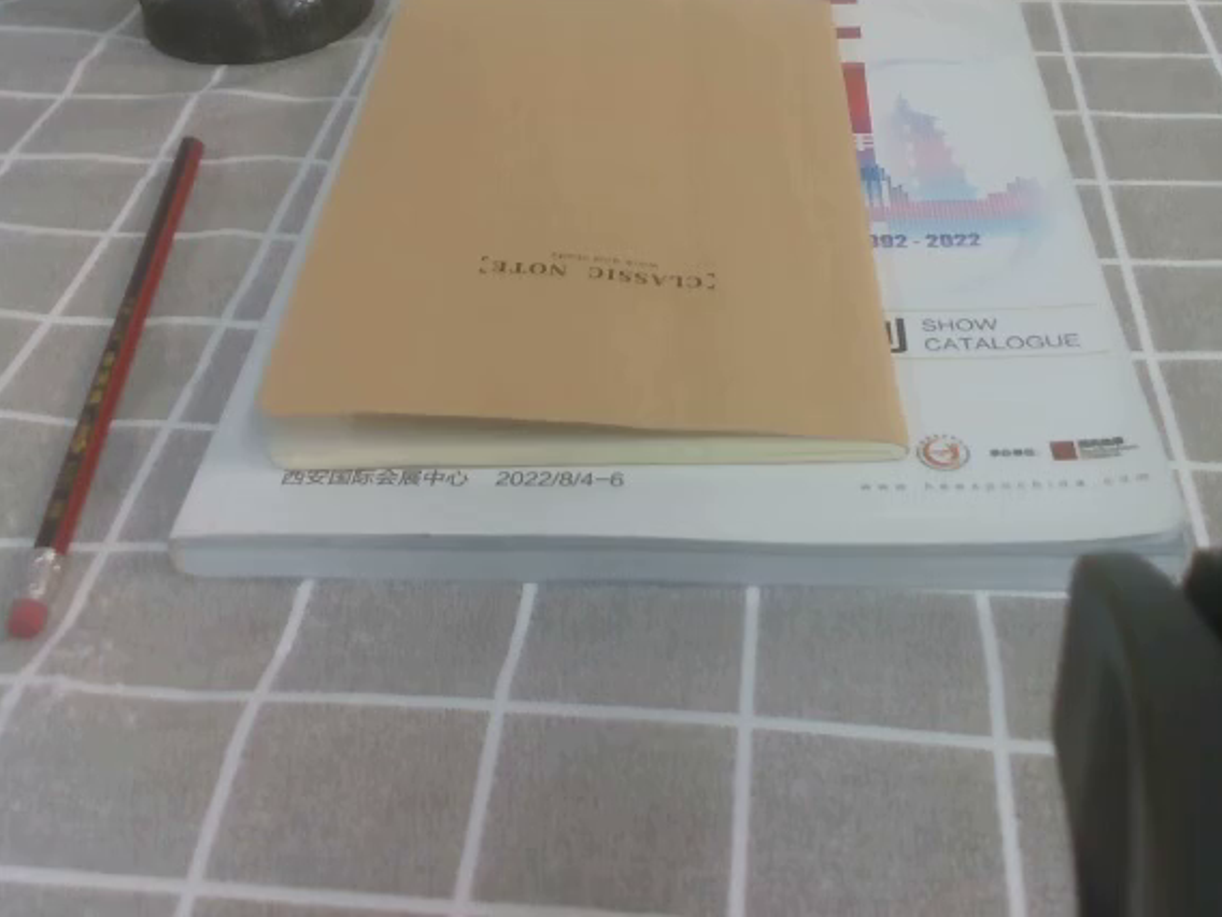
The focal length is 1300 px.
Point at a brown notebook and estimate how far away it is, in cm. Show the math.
Position in the image: (590, 255)
Edges: (317, 228), (865, 221)
Size in the image = √((865 - 317)² + (228 - 221)²) = 548 px
Physical size ≈ 14.1 cm
Distance from the camera = focal length · physical size / size in the image = 1300 · 14.1 / 548 = 33.4 cm
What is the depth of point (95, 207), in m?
0.39
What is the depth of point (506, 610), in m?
0.28
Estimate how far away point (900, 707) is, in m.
0.26
